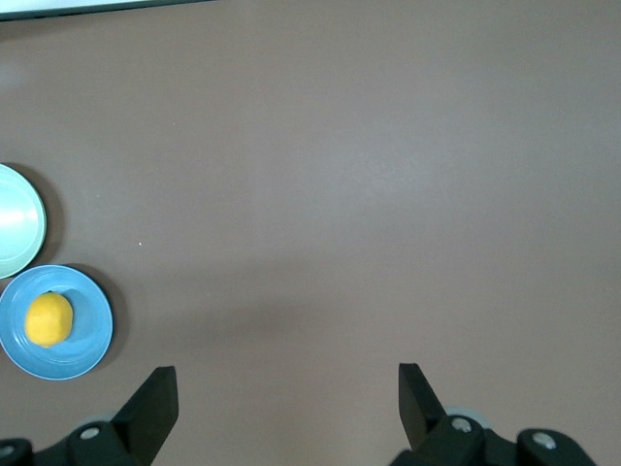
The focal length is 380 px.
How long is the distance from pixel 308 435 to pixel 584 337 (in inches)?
19.82

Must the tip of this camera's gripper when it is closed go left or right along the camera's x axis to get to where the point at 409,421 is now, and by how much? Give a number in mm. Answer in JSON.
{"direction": "right", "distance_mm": 45}

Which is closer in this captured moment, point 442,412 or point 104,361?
point 442,412

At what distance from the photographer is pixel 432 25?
1.983ft

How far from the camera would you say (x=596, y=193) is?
61.5 centimetres

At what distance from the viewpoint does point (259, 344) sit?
647 mm

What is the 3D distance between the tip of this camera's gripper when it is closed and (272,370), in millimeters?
520

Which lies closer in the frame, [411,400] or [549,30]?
[411,400]

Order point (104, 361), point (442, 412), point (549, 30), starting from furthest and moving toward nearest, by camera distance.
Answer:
point (104, 361) → point (549, 30) → point (442, 412)

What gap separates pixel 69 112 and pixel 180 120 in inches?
7.57

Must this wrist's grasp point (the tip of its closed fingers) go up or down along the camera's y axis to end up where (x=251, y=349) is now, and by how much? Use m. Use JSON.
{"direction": "down", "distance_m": 0.140}

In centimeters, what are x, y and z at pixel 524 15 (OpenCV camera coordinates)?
(34.1, -35.4, 59.9)

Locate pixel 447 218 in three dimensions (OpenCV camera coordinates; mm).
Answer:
(224, -26, 625)

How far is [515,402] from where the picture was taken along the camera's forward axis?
64.2 cm

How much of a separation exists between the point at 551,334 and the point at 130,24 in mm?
878

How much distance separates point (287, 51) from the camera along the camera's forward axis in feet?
2.012

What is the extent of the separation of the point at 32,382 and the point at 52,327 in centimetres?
15.7

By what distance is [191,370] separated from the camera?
0.653m

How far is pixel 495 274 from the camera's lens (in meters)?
0.628

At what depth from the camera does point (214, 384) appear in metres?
0.654

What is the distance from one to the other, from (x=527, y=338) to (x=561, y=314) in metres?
0.070

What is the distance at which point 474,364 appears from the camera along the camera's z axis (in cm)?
64.0

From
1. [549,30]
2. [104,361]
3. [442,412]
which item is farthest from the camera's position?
[104,361]

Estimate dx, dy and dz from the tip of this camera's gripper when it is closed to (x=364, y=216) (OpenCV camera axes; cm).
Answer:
(9.6, -9.1, 46.4)

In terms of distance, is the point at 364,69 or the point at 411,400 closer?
the point at 411,400

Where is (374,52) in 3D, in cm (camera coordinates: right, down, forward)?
(10.0, -29.6, 61.0)

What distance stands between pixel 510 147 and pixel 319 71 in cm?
33.8
